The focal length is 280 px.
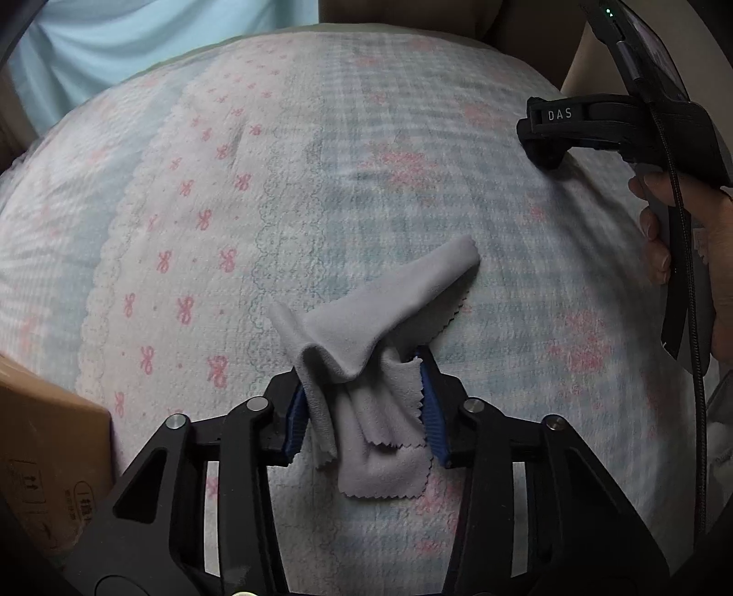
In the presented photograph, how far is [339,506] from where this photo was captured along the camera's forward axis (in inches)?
3.58

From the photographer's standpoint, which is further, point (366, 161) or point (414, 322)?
point (366, 161)

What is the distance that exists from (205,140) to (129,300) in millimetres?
143

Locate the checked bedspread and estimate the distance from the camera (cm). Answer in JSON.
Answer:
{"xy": [321, 184], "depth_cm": 16.5}

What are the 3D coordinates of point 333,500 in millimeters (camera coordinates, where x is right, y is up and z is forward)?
(-14, -94, 92)

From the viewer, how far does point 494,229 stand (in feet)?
0.50

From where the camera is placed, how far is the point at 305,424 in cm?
8.4

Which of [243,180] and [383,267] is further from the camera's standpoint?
[243,180]

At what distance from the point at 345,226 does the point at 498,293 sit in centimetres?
9.0

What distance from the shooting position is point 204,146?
0.18m

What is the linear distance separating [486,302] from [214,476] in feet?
0.52

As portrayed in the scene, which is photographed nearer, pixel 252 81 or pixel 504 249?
pixel 504 249

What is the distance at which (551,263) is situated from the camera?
0.474ft

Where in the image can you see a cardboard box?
(41, 440)

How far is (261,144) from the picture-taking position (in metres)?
0.18

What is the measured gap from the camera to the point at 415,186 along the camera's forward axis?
0.17m

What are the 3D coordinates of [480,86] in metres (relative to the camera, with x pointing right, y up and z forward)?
(0.129, 0.218, 0.243)

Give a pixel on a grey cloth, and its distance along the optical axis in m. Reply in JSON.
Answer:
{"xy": [367, 349], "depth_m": 0.103}

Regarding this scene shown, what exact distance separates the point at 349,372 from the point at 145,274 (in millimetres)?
140

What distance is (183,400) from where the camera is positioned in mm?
107
